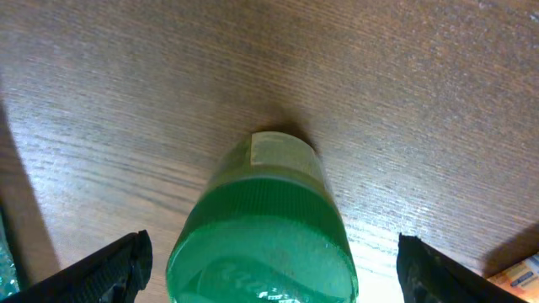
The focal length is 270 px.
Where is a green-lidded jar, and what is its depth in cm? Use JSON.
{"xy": [261, 252], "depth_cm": 8.2}
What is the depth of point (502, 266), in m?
0.185
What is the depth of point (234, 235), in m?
0.082
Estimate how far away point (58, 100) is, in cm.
15.8
